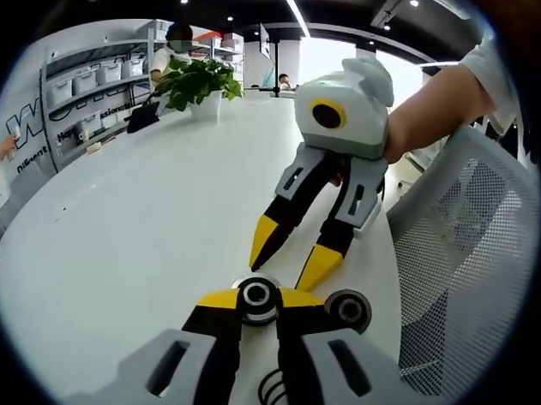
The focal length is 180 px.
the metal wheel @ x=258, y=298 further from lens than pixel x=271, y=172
no
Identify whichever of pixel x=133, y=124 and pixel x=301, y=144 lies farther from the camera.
pixel x=133, y=124
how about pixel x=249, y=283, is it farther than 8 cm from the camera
yes
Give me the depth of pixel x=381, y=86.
9.8 cm
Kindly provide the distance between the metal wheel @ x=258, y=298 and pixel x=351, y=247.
11.9 cm
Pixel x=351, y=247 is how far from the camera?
18.2 cm
